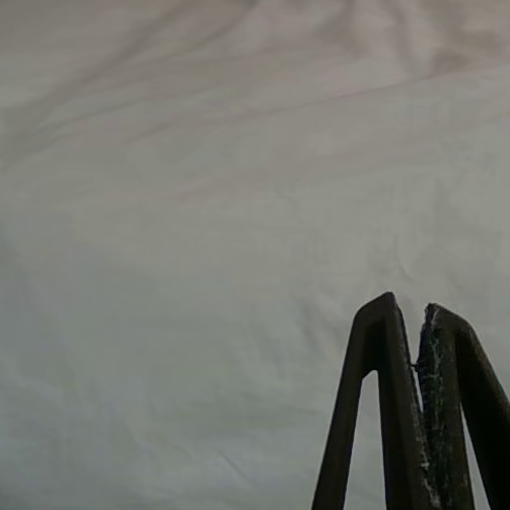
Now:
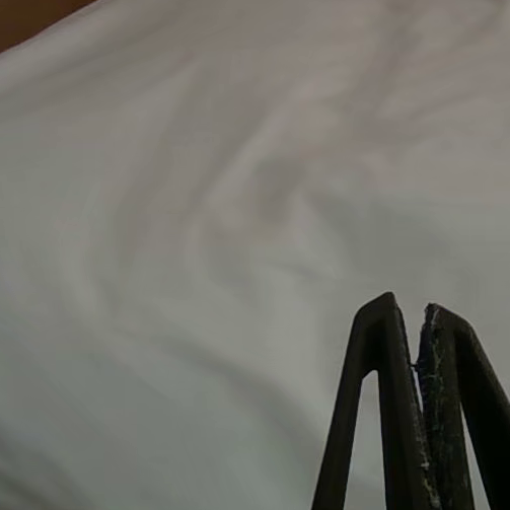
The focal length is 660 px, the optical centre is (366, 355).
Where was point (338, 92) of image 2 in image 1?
[18, 101]
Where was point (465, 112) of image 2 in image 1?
[113, 120]
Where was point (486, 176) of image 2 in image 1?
[77, 185]
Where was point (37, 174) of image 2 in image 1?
out of view
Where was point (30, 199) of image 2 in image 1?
out of view
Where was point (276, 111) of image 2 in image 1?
out of view
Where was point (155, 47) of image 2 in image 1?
out of view
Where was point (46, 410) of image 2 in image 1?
out of view
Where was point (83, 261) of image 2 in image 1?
out of view
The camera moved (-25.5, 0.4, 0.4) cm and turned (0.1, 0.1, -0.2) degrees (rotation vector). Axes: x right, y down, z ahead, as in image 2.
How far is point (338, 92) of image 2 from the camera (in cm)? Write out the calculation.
In image 1: (18, 101)
Lens distortion: small
Corrected for the turn = (18, 101) rotated by (-0.1, -0.1, 0.2) degrees = (18, 101)
Parallax in x = 18 - 338 = -320 px
Pixels from centre = 18 - 366 = -348 px
Depth = (focal length * move right - pixels from centre * move ahead) / parallax = (660 * (-25.5) - (-348) * 0.4) / (-320) = (-16830 - (-139.2)) / (-320) = -16690.8 / (-320) = 52.2 cm
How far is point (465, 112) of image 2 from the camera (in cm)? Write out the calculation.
In image 1: (113, 120)
Lens distortion: small
Corrected for the turn = (113, 120) rotated by (-0.1, -0.1, 0.2) degrees = (113, 120)
Parallax in x = 113 - 465 = -352 px
Pixels from centre = 113 - 366 = -253 px
Depth = (focal length * move right - pixels from centre * move ahead) / parallax = (660 * (-25.5) - (-253) * 0.4) / (-352) = (-16830 - (-101.2)) / (-352) = -16728.8 / (-352) = 47.5 cm
